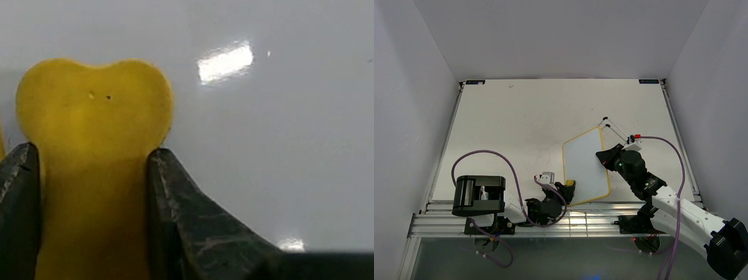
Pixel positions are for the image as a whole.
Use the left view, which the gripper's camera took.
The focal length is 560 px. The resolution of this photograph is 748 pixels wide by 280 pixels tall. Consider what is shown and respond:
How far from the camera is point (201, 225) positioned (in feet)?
0.306

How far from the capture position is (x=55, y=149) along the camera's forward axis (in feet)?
0.438

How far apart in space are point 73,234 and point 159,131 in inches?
1.27

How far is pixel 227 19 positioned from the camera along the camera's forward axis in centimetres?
24.3

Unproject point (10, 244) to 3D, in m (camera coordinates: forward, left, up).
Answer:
(0.098, 0.032, -0.019)

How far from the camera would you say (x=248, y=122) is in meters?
0.235

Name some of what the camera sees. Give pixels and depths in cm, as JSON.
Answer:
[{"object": "yellow eraser", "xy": [94, 106], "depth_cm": 13.4}]

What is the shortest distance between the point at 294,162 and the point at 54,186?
13.3cm

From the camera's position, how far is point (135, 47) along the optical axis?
20.7cm

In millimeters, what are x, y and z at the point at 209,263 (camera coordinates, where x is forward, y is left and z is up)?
(75, -3, -16)

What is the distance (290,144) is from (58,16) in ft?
0.372

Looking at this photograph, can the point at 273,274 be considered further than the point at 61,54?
No

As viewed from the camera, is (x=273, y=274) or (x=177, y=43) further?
(x=177, y=43)

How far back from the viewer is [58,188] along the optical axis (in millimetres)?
133

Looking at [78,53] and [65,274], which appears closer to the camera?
[65,274]

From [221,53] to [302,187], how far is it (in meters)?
0.065

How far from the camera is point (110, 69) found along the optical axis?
133mm

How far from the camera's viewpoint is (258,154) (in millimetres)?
234
